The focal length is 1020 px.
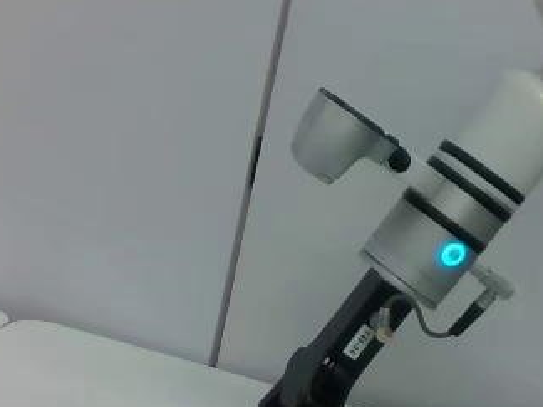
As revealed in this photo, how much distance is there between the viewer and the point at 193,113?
864 millimetres

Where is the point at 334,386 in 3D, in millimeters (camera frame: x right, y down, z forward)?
(36, 105, 583)

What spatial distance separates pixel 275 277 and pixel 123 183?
0.156 metres

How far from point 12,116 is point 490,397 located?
47.5 centimetres

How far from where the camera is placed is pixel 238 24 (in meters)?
0.846

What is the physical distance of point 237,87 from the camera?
0.854 metres

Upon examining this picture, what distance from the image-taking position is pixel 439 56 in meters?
0.819

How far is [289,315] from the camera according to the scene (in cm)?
87.2

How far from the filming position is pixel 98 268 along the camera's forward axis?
90.1 cm

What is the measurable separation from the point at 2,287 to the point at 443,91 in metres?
0.426

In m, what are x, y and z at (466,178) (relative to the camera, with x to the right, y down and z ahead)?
(0.103, -0.013, 0.546)

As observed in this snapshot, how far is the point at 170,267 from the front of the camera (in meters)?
0.887

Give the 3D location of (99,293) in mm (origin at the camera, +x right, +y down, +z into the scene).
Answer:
(-153, 81, 904)

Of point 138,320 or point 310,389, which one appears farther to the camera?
point 138,320

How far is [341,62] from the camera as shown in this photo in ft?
2.737

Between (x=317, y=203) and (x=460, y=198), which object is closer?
(x=460, y=198)

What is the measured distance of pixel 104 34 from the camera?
0.869 metres

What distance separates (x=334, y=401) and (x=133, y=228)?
35.4cm

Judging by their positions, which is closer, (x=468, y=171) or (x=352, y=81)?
(x=468, y=171)

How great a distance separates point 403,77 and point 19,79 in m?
0.329

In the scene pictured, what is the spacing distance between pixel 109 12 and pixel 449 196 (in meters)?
0.423
